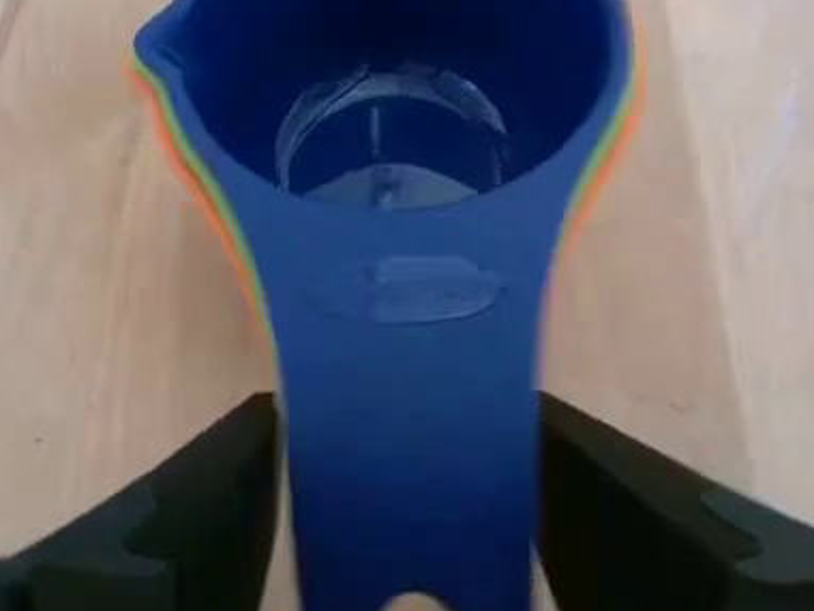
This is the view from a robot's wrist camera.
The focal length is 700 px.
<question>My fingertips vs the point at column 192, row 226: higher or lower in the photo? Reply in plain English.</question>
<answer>The fingertips are lower in the photo.</answer>
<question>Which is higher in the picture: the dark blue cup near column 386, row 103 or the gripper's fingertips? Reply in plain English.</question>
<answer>In the picture, the dark blue cup near column 386, row 103 appears higher than the gripper's fingertips.</answer>
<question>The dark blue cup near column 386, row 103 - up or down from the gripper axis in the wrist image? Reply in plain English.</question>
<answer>Go up.</answer>
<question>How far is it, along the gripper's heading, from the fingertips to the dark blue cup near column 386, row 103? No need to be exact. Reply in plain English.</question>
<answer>Around 61 mm forward.</answer>
